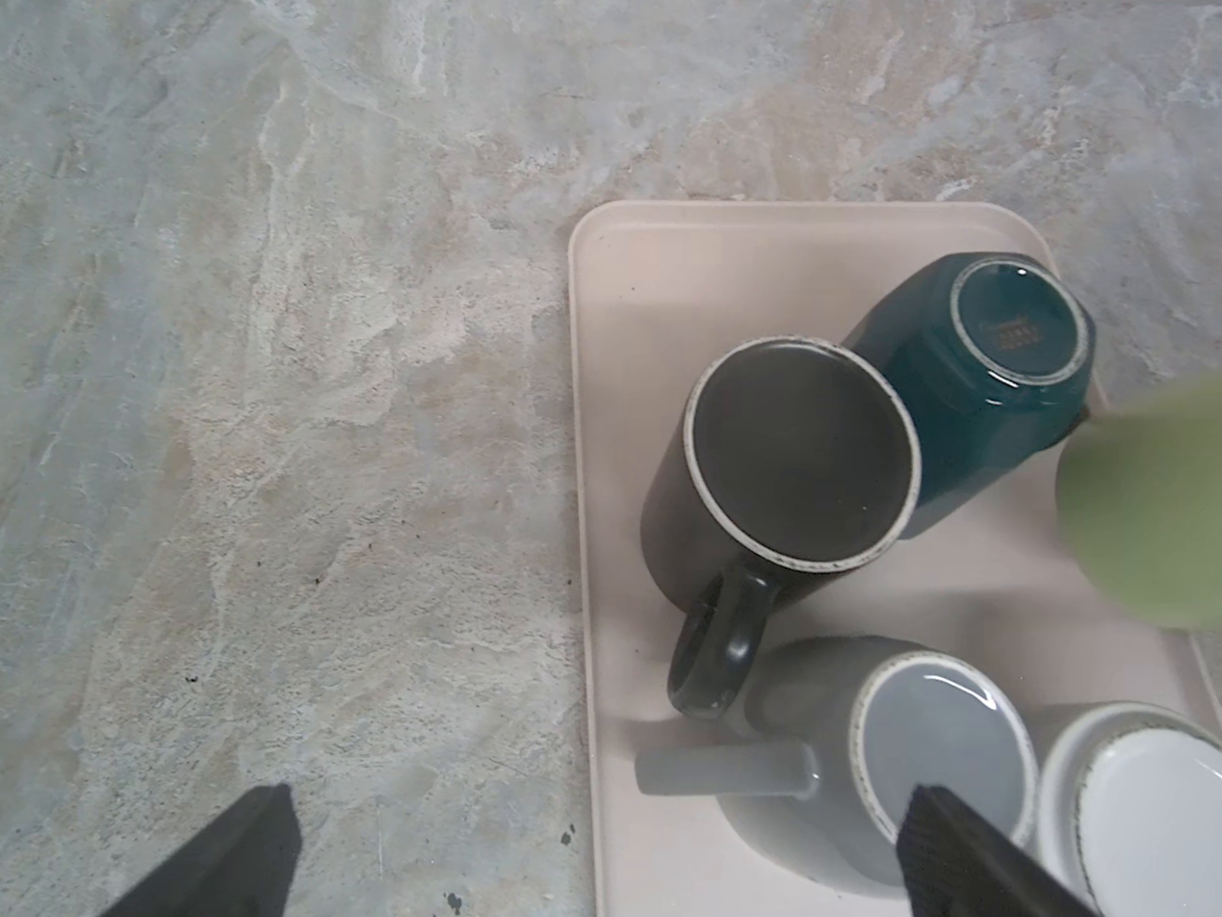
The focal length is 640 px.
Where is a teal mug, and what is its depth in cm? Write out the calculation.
Location: (977, 373)
Edge pixels: (903, 281), (1021, 463)
Size in pixels = √((1021 - 903)² + (463 - 281)²) = 217 px
Physical size ≈ 7.1 cm
Distance = focal length · physical size / size in pixels = 640 · 7.1 / 217 = 20.9 cm
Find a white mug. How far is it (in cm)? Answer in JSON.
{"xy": [1177, 822], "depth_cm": 18.8}
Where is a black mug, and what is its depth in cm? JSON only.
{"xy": [785, 461], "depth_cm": 20.6}
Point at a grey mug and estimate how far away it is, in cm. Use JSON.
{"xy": [906, 765], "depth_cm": 17.1}
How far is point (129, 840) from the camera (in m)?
0.238
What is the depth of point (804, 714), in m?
0.188
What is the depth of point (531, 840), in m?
0.246
